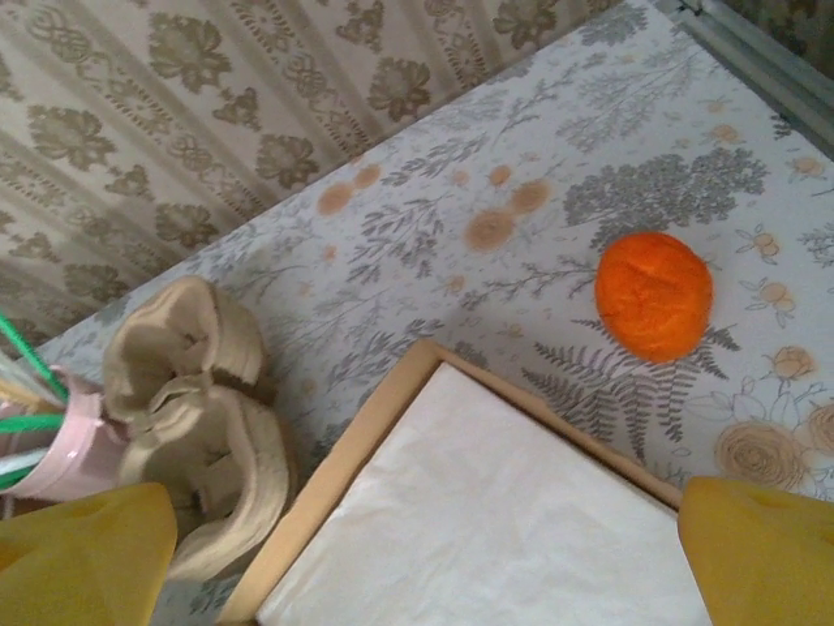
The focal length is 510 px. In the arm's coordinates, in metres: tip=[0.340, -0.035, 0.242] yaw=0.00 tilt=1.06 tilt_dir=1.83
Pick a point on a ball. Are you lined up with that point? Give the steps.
Ball: pixel (654, 295)
Where the gripper would land if lowered straight down: (600, 580)
Error right in the picture ~ 0.060 m
Error up in the picture ~ 0.134 m
Picture right, in the arm's axes = (cos(yaw), sin(yaw)) = (cos(0.00), sin(0.00)) = (1.000, 0.000)
Picture up, in the arm's axes = (-sin(yaw), cos(yaw)) = (0.000, 1.000)
Move = error right * picture right + error up * picture up = 0.060 * (1.000, 0.000) + 0.134 * (0.000, 1.000) = (0.060, 0.134) m
Target = tip + move = (0.340, -0.035) + (0.060, 0.134) = (0.400, 0.099) m
Distance to move = sqrt(0.060**2 + 0.134**2) = 0.147 m
Lined up (within 0.02 m)? 0.147 >= 0.02, so no
